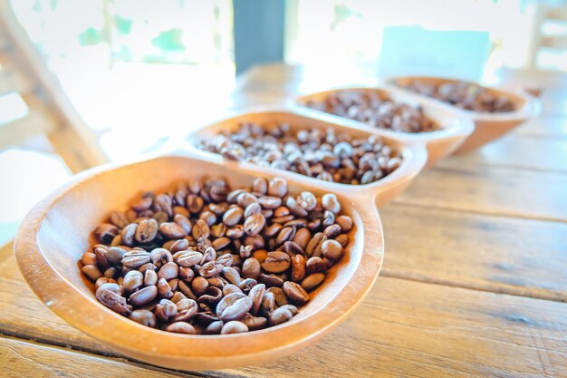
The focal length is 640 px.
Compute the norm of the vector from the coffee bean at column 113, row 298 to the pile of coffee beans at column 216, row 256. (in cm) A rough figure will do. 5 centimetres
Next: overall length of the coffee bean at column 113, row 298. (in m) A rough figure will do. 0.01 metres
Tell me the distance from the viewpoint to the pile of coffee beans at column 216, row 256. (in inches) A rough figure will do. 9 inches
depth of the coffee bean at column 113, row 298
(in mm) 189 millimetres
